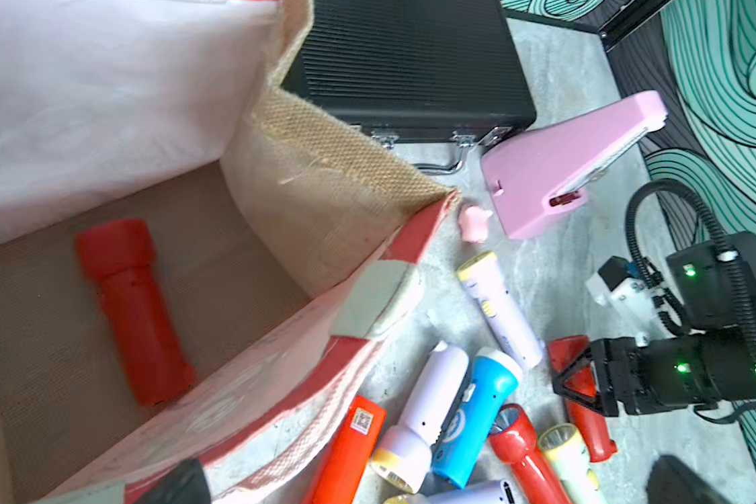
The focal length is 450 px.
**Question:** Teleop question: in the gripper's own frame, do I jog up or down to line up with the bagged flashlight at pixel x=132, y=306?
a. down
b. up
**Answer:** a. down

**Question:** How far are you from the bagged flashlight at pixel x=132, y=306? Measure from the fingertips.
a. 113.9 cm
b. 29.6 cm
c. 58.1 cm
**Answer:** b. 29.6 cm

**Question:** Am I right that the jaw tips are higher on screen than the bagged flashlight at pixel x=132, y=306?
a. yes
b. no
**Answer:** b. no

